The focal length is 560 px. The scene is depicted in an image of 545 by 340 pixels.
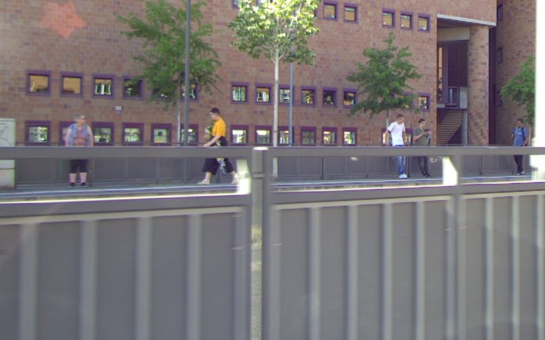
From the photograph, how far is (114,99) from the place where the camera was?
25.7 m

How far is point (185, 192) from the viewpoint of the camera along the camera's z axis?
11.5 meters

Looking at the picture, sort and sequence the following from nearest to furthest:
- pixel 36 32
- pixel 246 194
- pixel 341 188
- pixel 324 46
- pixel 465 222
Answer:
pixel 465 222 < pixel 246 194 < pixel 341 188 < pixel 36 32 < pixel 324 46

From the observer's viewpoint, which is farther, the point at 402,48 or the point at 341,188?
the point at 402,48

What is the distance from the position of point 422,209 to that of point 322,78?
19.9 metres

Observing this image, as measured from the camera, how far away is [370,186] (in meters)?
12.9

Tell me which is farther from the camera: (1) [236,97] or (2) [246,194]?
(1) [236,97]

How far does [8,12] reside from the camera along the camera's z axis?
24.1 metres

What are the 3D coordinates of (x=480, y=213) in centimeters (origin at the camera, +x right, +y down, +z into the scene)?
(366, 75, 958)

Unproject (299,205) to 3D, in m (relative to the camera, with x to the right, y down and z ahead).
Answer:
(0.52, 0.61, 10.33)

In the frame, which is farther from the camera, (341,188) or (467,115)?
(467,115)

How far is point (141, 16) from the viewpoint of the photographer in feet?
75.9

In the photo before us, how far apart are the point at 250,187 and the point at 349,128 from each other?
745 inches

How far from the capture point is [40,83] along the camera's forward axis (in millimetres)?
28254

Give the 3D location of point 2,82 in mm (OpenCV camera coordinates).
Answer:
(-10554, -3397, 24212)

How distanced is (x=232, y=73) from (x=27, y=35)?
8526mm

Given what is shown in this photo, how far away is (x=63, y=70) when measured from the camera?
25006 mm

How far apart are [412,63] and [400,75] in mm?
4556

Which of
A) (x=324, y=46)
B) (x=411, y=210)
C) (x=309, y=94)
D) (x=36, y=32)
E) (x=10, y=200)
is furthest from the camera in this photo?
(x=309, y=94)

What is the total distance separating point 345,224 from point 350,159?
733 cm

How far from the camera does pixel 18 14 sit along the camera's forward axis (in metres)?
24.3

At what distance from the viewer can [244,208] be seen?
10312mm

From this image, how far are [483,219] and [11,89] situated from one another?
21152 millimetres
